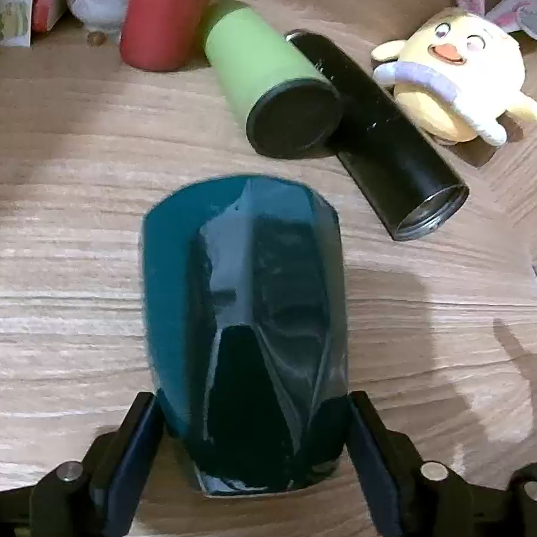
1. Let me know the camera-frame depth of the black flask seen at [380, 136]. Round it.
8 in
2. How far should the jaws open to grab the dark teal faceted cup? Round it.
2 in
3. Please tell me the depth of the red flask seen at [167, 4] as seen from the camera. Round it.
7 in
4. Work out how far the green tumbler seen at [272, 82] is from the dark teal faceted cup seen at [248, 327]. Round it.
6 in
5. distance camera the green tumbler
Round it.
7 in
